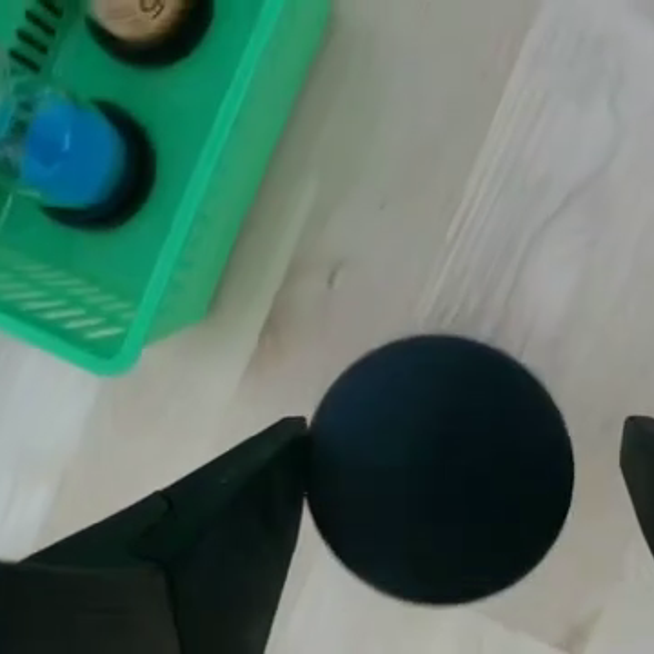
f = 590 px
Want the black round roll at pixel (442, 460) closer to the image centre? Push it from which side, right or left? Right
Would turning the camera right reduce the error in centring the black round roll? Yes
